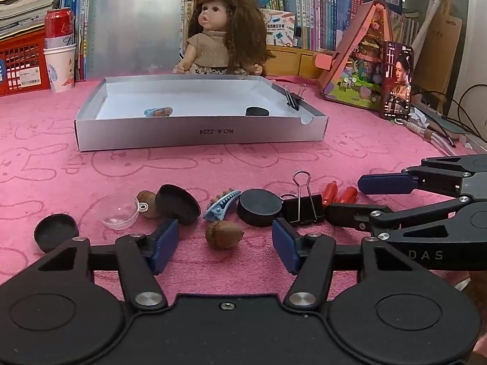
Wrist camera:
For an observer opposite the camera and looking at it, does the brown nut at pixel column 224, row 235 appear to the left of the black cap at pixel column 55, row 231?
yes
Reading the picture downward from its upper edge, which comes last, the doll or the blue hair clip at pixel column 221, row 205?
the blue hair clip
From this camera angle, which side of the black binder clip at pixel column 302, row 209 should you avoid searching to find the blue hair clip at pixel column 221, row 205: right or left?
right
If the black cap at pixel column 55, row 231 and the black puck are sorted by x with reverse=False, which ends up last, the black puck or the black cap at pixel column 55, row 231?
the black puck
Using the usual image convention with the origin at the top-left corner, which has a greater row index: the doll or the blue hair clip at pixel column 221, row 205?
the blue hair clip
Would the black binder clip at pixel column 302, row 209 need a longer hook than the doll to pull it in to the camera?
no
